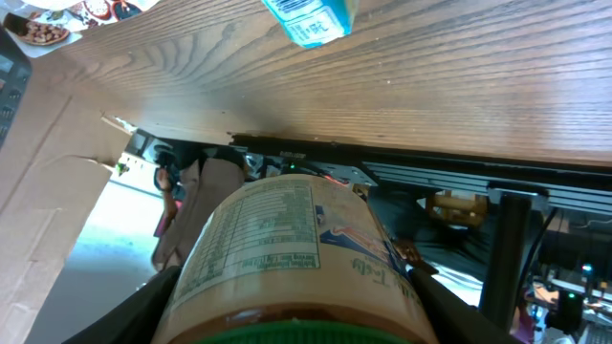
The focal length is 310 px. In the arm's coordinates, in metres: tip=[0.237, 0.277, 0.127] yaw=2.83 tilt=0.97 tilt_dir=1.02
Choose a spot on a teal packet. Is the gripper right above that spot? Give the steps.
Teal packet: at (316, 20)
Going straight down, the gripper lands at: (333, 192)
Gap right in the picture ~ -0.025 m
Gap up in the picture ~ 0.009 m
Picture right, in the arm's axes = (cos(yaw), sin(yaw)) = (cos(2.83), sin(2.83)) = (-0.952, 0.307)
Picture up, in the arm's axes = (-sin(yaw), cos(yaw)) = (-0.307, -0.952)
Move = gap right * picture right + gap up * picture up = -0.025 * (-0.952, 0.307) + 0.009 * (-0.307, -0.952) = (0.021, -0.016) m
Target = tip + move = (0.237, 0.277) + (0.021, -0.016) = (0.258, 0.261) m
Distance to move = sqrt(0.021**2 + (-0.016)**2) = 0.026 m
Lined up (within 0.02 m)? 0.026 >= 0.02, so no
